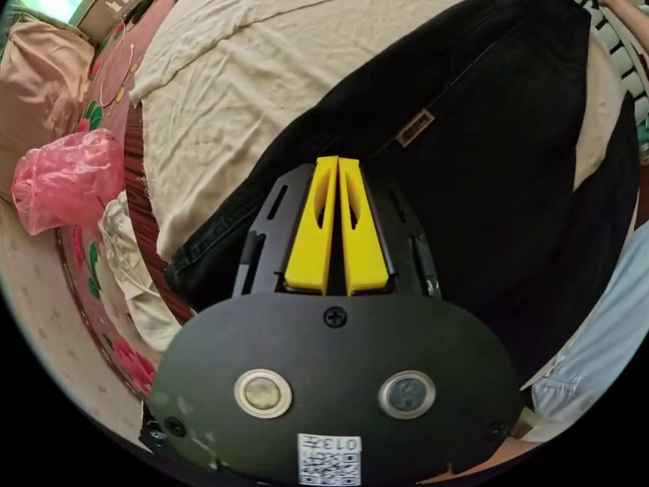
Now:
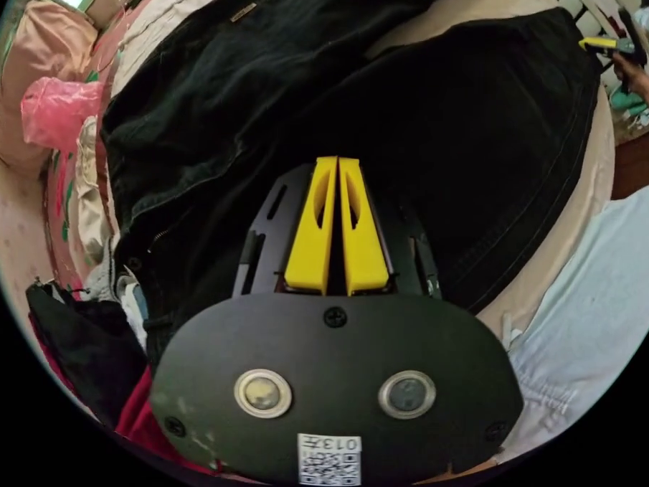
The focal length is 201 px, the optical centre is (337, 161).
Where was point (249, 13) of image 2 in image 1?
[428, 135]
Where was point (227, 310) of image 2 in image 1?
on the gripper
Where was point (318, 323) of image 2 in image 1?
on the gripper
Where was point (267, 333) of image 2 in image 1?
on the gripper
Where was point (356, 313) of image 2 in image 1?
on the gripper
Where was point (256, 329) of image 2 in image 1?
on the gripper
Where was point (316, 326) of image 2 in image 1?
on the gripper
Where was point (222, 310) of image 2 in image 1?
on the gripper
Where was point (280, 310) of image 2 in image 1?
on the gripper
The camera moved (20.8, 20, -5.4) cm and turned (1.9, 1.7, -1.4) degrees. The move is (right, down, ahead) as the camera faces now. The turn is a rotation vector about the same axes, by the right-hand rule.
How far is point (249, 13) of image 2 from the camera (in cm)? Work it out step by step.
In image 1: (428, 135)
Lens distortion: too large to triangulate
Estimated depth ≈ 23.3 cm
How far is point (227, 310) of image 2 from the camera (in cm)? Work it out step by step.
In image 1: it moves with the camera, so can't triangulate
Estimated depth ≈ 4.3 cm
